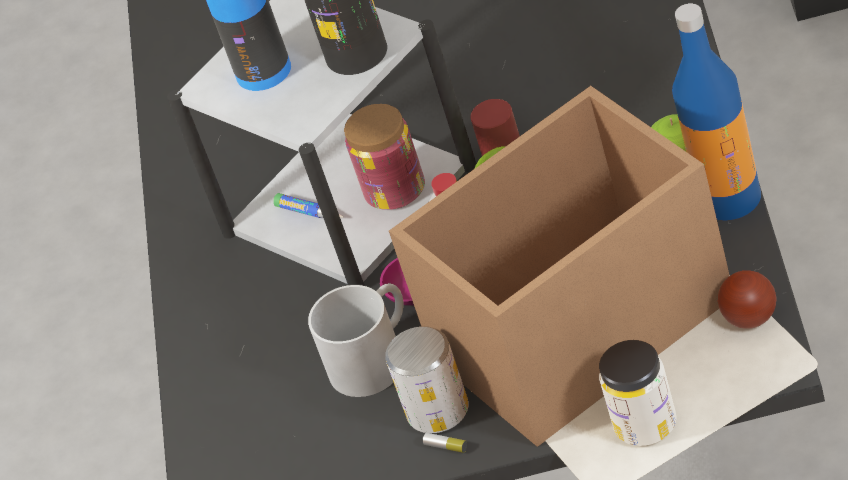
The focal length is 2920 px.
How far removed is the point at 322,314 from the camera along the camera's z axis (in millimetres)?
3416

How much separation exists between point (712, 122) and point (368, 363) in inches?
19.10

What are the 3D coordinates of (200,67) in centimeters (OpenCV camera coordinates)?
(-29.9, -23.1, 389.7)

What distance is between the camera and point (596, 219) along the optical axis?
346.8 centimetres

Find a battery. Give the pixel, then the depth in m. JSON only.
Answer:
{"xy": [445, 442], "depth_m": 3.317}

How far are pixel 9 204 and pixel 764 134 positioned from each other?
4.303 ft

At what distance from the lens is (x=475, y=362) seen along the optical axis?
3.301 meters

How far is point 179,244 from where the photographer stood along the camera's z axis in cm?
366.7

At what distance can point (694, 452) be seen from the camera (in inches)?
169.49

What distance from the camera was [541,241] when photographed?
3.427 meters

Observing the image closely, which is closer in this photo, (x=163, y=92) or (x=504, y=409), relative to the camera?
(x=504, y=409)

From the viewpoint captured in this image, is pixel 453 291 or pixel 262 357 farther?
pixel 262 357

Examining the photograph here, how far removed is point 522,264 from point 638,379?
0.295m

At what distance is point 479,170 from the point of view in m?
3.310

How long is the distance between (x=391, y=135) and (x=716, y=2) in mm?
1578

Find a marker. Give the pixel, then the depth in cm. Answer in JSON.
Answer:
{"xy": [298, 205], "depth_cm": 362.4}

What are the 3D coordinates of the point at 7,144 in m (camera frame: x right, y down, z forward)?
(-0.736, -0.169, 5.155)

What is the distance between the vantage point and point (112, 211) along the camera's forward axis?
496.9 centimetres

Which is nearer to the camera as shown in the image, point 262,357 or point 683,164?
point 683,164
